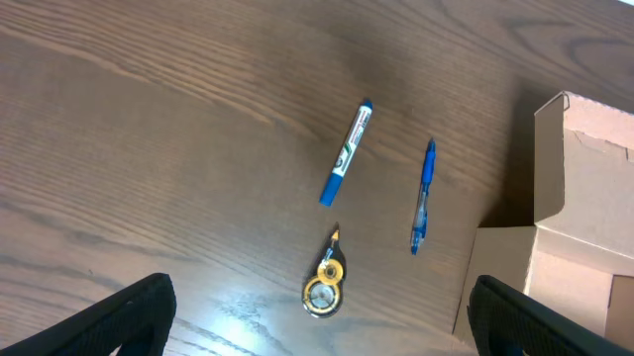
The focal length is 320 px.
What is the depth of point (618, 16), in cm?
46.7
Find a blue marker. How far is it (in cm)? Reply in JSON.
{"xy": [364, 113], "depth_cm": 39.7}
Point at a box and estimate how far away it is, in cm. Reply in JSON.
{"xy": [558, 258], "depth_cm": 40.0}
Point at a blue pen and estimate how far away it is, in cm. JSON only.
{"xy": [419, 228], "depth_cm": 39.0}
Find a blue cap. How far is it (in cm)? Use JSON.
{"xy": [331, 188], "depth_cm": 38.2}
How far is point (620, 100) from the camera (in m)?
0.445
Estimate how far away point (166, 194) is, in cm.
37.5
